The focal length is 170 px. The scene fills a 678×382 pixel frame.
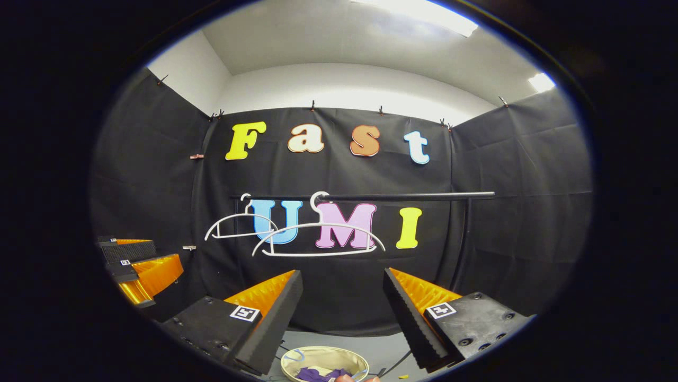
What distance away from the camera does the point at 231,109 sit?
1234 millimetres

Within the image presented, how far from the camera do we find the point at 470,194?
248 mm

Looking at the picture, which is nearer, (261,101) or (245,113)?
(245,113)

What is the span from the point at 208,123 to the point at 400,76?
197.9cm

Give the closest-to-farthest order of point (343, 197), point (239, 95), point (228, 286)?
point (343, 197) < point (228, 286) < point (239, 95)

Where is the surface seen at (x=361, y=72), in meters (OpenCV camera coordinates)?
(0.223, -1.479, 1.358)

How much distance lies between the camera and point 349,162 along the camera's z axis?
3.283 ft

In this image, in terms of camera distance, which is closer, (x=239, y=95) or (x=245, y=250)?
(x=245, y=250)

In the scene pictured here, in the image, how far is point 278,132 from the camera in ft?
3.169

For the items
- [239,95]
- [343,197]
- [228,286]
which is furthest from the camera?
[239,95]

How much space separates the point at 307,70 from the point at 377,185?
1.596m

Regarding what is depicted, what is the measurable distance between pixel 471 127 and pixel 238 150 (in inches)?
65.34

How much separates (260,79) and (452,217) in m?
2.347

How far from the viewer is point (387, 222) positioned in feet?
3.229

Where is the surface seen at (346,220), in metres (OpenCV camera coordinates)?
(0.034, 0.165, 0.953)

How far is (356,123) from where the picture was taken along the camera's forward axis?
103.3 centimetres

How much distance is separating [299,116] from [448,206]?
1.257 m

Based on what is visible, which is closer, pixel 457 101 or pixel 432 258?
pixel 432 258

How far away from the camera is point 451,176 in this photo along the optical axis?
1078 mm

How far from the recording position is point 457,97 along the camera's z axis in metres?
1.447

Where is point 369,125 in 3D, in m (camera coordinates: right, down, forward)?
(0.197, -0.530, 1.043)

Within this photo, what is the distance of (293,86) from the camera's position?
1.294 meters

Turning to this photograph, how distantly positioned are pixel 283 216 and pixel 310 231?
0.606 ft
